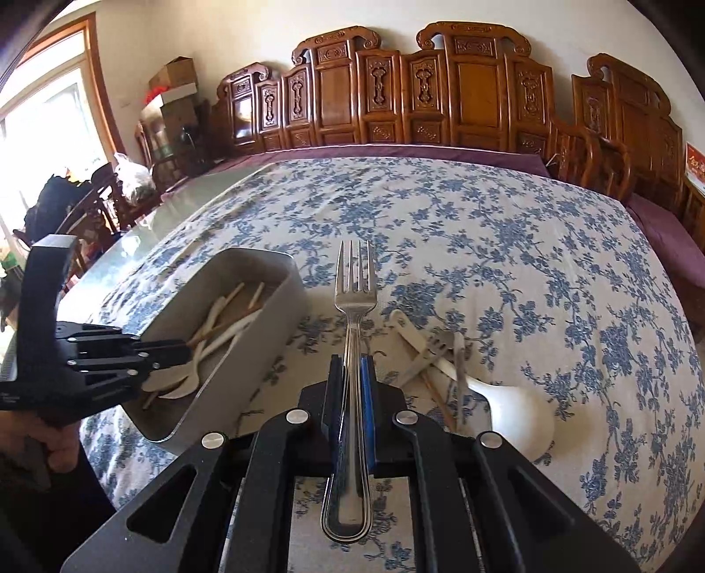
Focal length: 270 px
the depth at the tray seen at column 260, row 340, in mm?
212 mm
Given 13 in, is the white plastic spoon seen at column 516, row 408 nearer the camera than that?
yes
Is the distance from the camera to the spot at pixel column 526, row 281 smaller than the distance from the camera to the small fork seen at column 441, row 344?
no
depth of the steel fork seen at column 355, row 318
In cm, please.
14.9 cm
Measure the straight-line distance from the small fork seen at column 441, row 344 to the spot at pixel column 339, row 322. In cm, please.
9.6 cm
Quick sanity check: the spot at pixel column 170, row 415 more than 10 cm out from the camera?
yes
